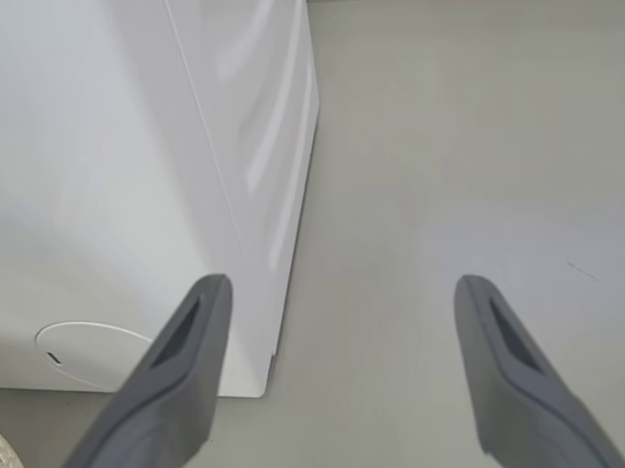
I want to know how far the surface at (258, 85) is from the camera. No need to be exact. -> About 42 centimeters.
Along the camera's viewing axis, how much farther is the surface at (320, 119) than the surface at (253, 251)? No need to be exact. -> About 30 centimeters.
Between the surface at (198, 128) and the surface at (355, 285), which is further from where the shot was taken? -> The surface at (355, 285).
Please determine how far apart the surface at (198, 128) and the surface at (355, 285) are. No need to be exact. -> About 27 centimeters.
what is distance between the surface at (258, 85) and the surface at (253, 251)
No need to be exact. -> About 12 centimeters.
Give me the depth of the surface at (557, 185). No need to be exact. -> About 58 centimeters.
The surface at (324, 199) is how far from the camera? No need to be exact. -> About 61 centimeters.
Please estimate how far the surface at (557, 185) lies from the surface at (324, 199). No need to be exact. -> About 25 centimeters.
